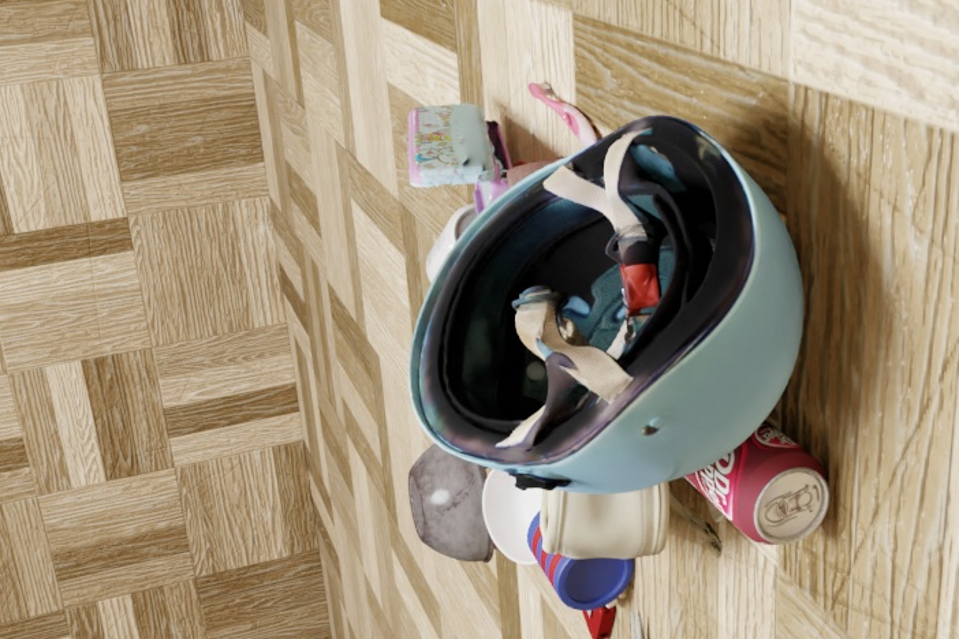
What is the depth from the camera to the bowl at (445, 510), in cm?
133.5
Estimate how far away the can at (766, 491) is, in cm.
80.1
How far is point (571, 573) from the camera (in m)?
1.11
